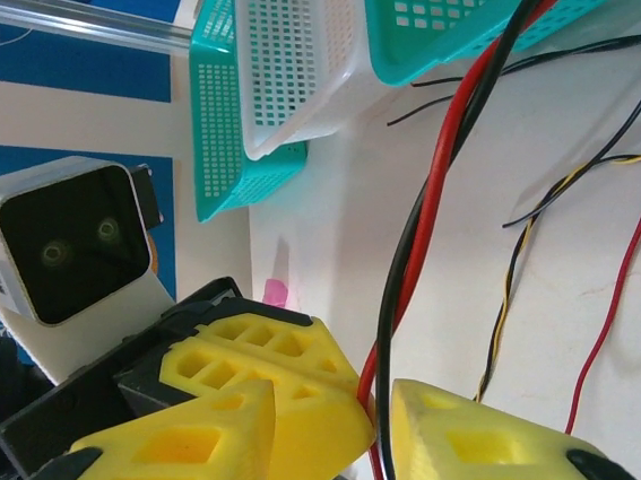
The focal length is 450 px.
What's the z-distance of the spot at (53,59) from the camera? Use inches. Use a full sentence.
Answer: The depth of the spot at (53,59) is 30.2 in.
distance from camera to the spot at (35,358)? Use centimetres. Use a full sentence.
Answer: From where the picture was taken, the spot at (35,358) is about 14.2 cm away.
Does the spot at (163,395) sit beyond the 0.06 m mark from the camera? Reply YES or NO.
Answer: YES.
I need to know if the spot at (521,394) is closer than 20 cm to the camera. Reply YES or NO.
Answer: NO.
